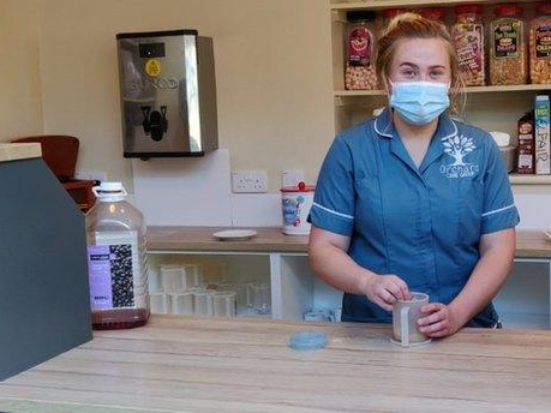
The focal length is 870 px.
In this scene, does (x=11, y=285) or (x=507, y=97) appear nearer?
(x=11, y=285)

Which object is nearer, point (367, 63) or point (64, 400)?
point (64, 400)

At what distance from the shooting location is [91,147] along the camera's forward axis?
4.16m

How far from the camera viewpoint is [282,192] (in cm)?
357

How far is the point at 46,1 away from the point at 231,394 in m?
3.18

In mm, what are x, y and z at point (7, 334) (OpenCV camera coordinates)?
(-463, 222, 1582)

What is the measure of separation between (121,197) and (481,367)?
32.4 inches

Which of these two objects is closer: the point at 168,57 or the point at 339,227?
the point at 339,227

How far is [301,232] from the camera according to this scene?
3.52 m

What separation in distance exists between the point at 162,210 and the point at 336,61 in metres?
1.06

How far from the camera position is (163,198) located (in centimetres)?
404

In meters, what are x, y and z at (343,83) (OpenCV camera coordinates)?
(0.29, -0.53, 3.73)

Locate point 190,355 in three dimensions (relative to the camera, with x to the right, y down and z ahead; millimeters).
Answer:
(-155, 276, 1642)

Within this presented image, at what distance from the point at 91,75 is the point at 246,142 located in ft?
2.67

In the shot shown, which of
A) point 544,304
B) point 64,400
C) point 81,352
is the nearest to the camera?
point 64,400

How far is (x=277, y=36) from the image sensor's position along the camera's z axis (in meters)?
3.74

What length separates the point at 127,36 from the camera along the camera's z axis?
3732mm

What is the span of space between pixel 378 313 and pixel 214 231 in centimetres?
184

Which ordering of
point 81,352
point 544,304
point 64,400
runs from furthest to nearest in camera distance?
point 544,304, point 81,352, point 64,400

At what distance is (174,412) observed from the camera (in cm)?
135

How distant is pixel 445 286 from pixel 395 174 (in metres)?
0.28

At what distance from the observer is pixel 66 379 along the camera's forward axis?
1.54m

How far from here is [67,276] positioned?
1.73 m
